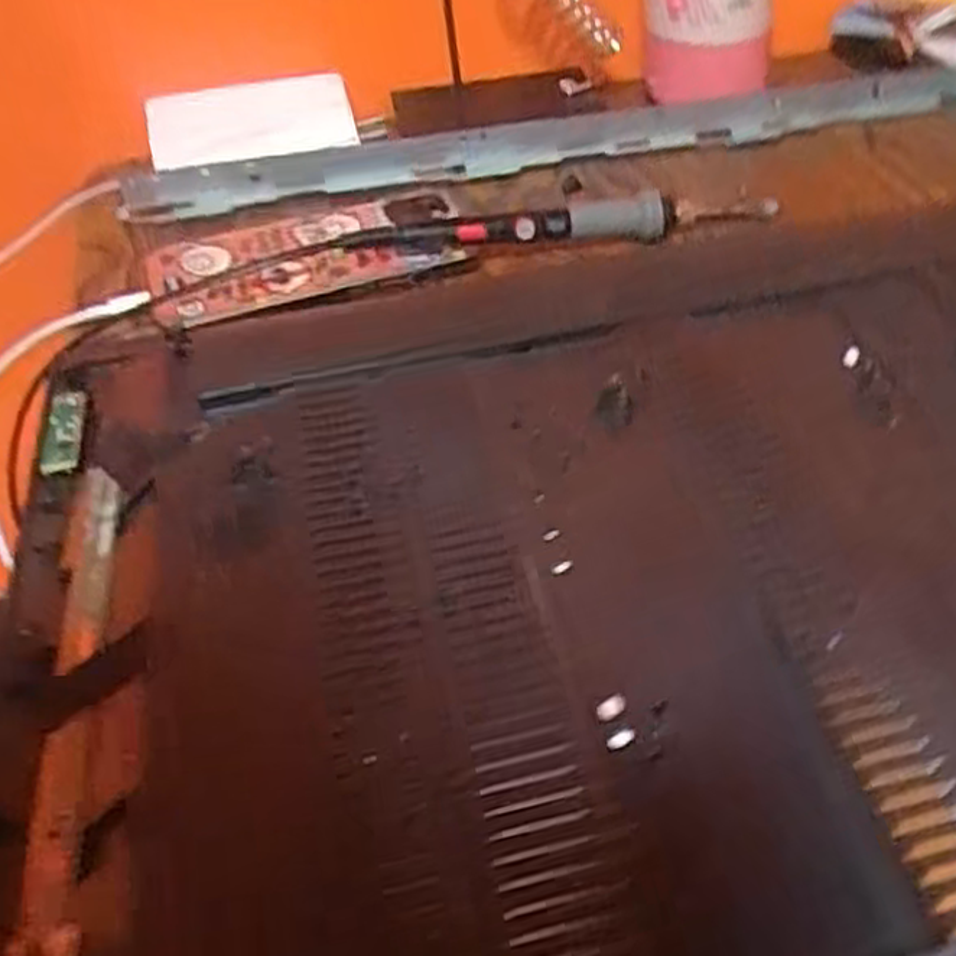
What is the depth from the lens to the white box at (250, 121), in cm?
53.9
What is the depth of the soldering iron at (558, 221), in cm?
47.2
